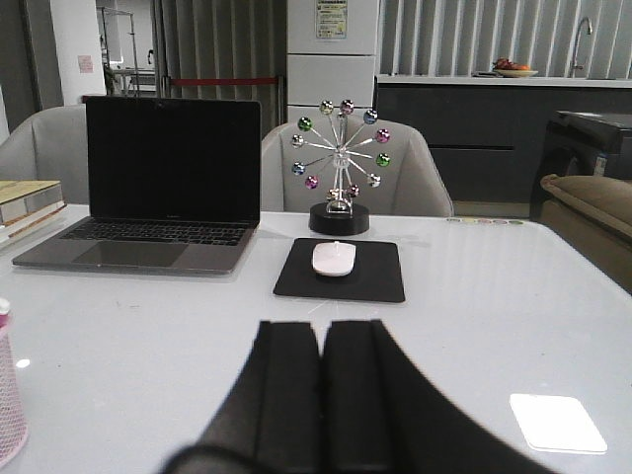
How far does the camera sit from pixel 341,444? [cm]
7.9 cm.
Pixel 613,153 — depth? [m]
1.601 m.
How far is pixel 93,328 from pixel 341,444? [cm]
50.7 cm.
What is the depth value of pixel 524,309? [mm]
578 mm.
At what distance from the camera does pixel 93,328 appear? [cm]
52.1 cm.
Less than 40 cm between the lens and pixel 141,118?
No.
